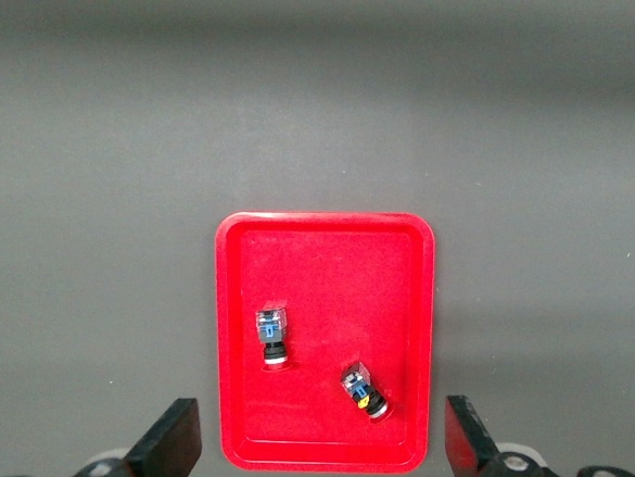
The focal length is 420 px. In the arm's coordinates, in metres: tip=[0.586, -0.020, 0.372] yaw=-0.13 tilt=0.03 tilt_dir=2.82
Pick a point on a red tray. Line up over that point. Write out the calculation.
Red tray: pixel (327, 234)
Where the gripper would land: (352, 289)
Error right in the picture ≈ -0.031 m
Error up in the picture ≈ 0.072 m
Picture right, in the arm's axes = (cos(yaw), sin(yaw)) = (cos(-0.13), sin(-0.13)) = (0.992, -0.130)
Picture up, in the arm's axes = (-sin(yaw), cos(yaw)) = (0.130, 0.992)
Move = error right × picture right + error up × picture up = -0.031 × (0.992, -0.130) + 0.072 × (0.130, 0.992) = (-0.021, 0.075) m
Goal = tip + move = (0.586, -0.020) + (-0.021, 0.075) = (0.565, 0.055) m
Length of the move = √((-0.021)² + 0.075²) = 0.078 m
Lined up already (within 0.02 m)? 0.078 ≥ 0.02, so no
